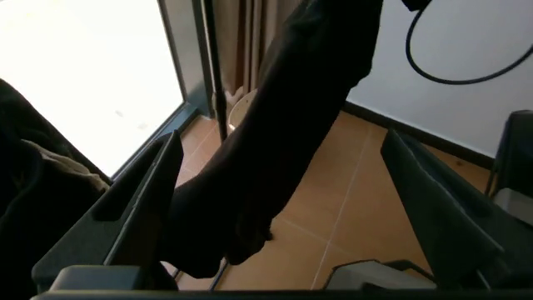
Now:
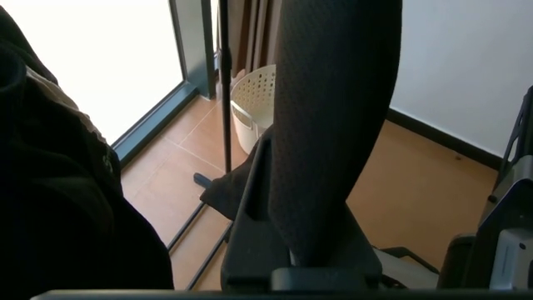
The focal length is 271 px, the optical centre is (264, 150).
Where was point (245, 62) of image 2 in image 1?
[243, 80]
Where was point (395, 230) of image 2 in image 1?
[398, 240]
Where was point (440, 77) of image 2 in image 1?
[435, 86]
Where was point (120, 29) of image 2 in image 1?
[120, 60]
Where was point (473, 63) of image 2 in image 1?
[466, 73]
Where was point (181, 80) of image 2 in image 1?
[182, 102]
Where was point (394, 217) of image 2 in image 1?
[397, 227]
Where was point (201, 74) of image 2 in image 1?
[200, 95]
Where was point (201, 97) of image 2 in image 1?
[202, 117]
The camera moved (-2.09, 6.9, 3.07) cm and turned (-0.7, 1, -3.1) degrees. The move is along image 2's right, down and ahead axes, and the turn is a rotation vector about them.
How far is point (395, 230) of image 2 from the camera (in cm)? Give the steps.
Match in image 1: (398, 240)
Lens distortion: small
Without the rotation = (398, 240) rotated by (0.7, -1, 3.1) degrees = (387, 243)
Parallax in y = 243 - 230 = 13 px
Pixels from centre = 243 - 150 = 93 px
Depth = (focal length * move down - pixels from centre * move ahead) / parallax = (271 * 6.9 - 93 * 3.07) / 13 = (1869.9 - 285.51) / 13 = 1584.39 / 13 = 121.9 cm
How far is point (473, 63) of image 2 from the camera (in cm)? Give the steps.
Match in image 1: (466, 73)
Lens distortion: small
Without the rotation = (466, 73) rotated by (0.7, -1, 3.1) degrees = (463, 81)
Parallax in y = 81 - 63 = 18 px
Pixels from centre = 81 - 150 = -69 px
Depth = (focal length * move down - pixels from centre * move ahead) / parallax = (271 * 6.9 - (-69) * 3.07) / 18 = (1869.9 - (-211.83)) / 18 = 2081.73 / 18 = 115.7 cm
